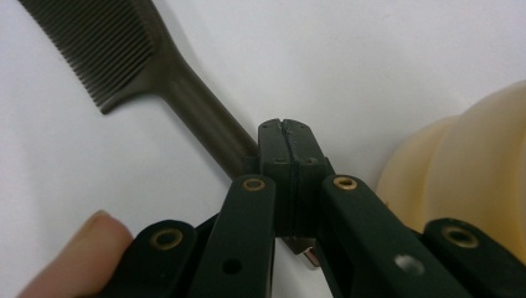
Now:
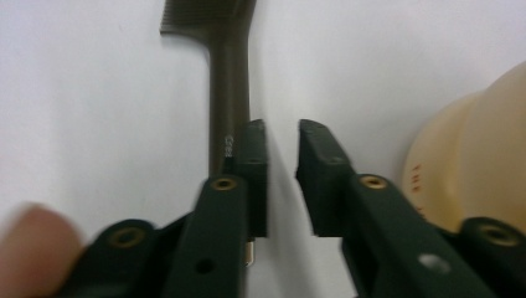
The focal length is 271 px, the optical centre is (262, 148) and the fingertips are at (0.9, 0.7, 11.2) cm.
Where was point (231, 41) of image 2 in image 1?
[177, 72]
